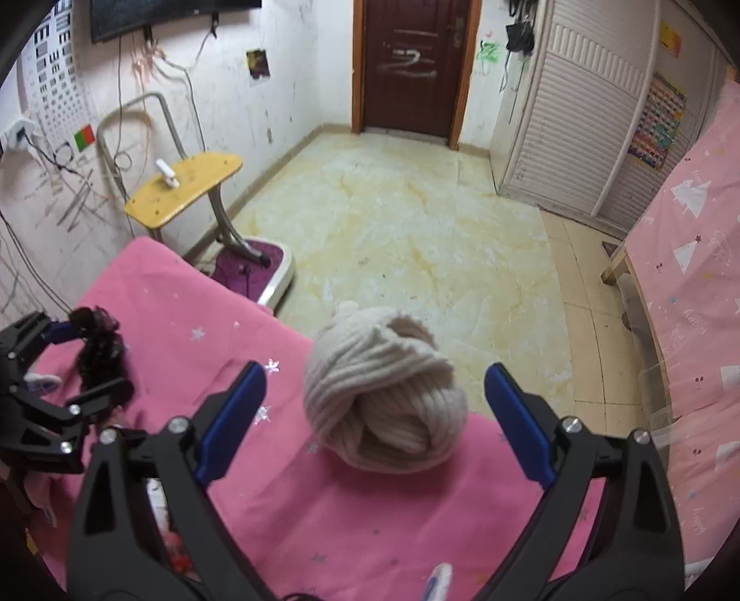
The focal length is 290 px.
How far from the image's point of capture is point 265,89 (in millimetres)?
1282

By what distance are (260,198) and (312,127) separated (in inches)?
37.84

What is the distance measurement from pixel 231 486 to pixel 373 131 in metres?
2.535

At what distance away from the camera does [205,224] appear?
1.199 m

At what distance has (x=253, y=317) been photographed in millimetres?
185

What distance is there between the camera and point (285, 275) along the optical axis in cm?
106.3

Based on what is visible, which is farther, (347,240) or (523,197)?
(523,197)

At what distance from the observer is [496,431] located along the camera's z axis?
0.474 feet

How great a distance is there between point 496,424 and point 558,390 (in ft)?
3.384

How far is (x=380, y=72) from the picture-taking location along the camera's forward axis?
5.687ft

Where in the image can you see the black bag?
[99, 356]

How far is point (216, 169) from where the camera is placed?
0.723m

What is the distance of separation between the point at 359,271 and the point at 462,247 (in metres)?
0.531

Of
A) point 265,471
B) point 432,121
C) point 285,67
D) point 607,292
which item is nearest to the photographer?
point 265,471

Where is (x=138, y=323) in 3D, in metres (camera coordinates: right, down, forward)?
(-0.194, 0.026, 0.173)

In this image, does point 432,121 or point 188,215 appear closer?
point 188,215

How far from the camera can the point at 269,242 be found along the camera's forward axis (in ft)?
3.790

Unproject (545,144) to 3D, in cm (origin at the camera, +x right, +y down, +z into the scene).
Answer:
(101.7, -88.0, 130.1)
